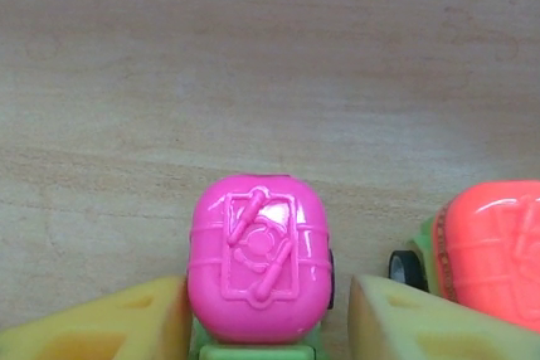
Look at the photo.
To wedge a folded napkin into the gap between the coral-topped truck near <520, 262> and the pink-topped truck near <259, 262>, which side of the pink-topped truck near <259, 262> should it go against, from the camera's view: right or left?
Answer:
right
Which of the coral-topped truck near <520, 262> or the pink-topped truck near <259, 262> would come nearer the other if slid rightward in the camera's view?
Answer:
the pink-topped truck
